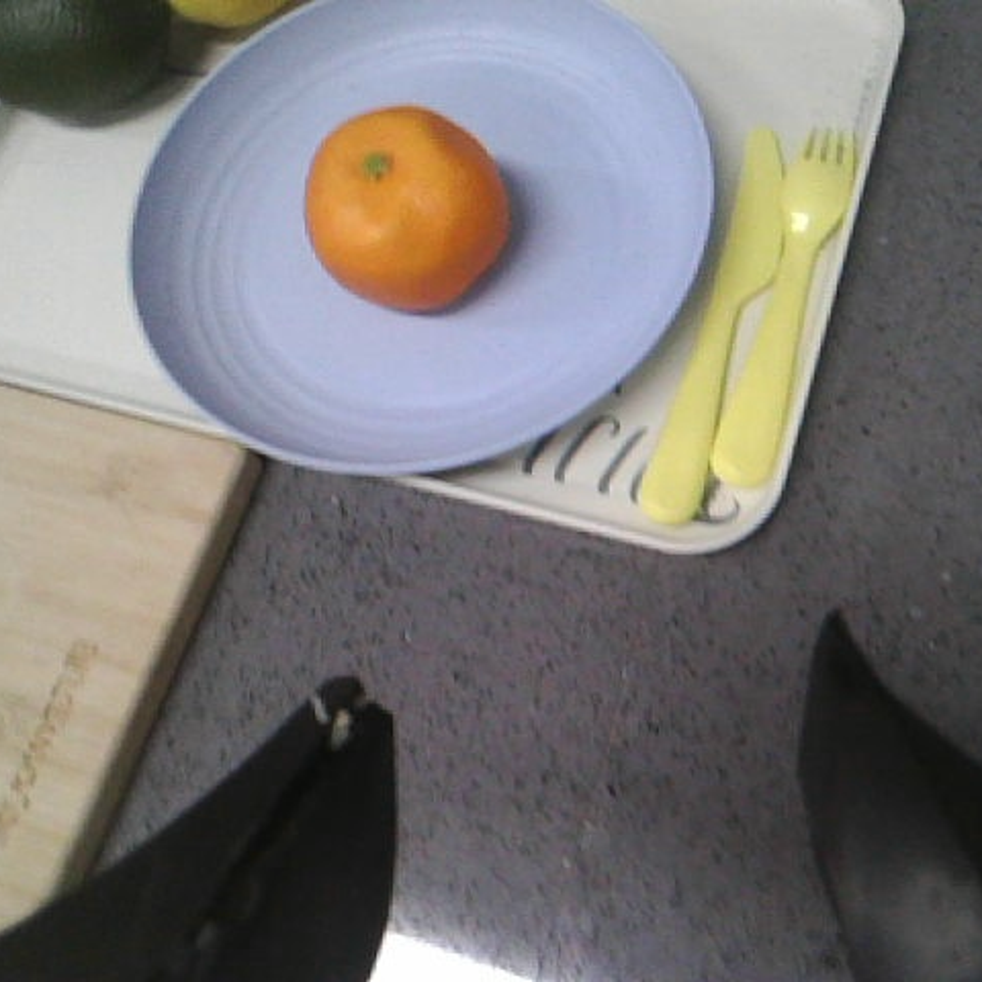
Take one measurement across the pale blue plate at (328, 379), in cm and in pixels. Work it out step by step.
True span ≈ 21.8 cm
Opposite edges: (134, 237), (706, 237)
Span in pixels = 706 - 134 = 572 px
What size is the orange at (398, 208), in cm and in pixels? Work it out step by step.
True span ≈ 7.1 cm
Opposite edges: (305, 208), (508, 208)
Span in pixels = 508 - 305 = 203 px
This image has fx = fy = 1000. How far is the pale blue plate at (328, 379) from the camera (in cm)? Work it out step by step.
Distance = focal length · true span / span in pixels = 1000 · 21.8 / 572 = 38.1 cm
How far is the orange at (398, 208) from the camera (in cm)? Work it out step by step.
Distance = focal length · true span / span in pixels = 1000 · 7.1 / 203 = 35.0 cm
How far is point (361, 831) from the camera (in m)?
0.102
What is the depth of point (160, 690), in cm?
35.5
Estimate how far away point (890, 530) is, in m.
0.349
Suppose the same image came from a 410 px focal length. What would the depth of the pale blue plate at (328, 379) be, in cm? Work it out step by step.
Distance = focal length · true span / span in pixels = 410 · 21.8 / 572 = 15.6 cm
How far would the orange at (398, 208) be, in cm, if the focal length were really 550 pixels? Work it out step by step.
Distance = focal length · true span / span in pixels = 550 · 7.1 / 203 = 19.2 cm
